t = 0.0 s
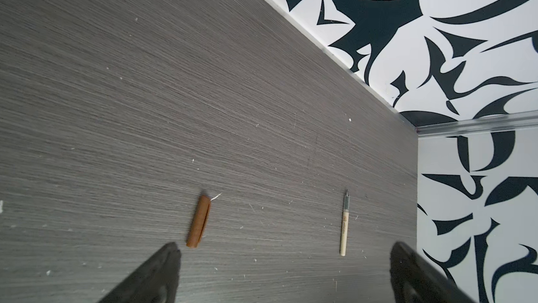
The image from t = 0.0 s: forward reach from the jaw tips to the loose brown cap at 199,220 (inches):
5.4
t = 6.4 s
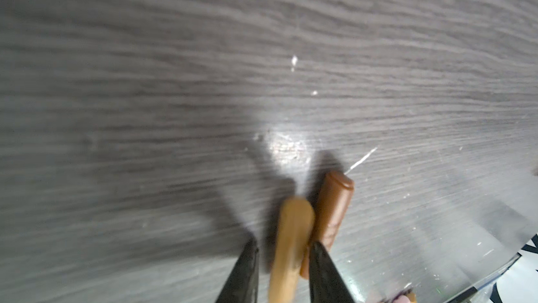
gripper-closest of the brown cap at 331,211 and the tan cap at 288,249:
tan cap
